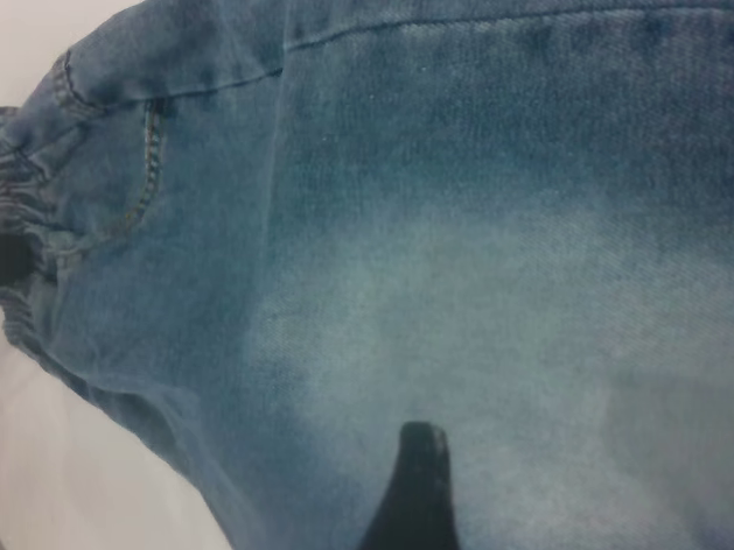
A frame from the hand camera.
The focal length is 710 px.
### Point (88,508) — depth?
416 millimetres.

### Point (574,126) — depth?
177 millimetres.

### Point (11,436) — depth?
459 millimetres.

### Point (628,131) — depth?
171 millimetres.

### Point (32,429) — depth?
449 millimetres.

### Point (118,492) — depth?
396 millimetres.

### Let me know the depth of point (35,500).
440 millimetres.

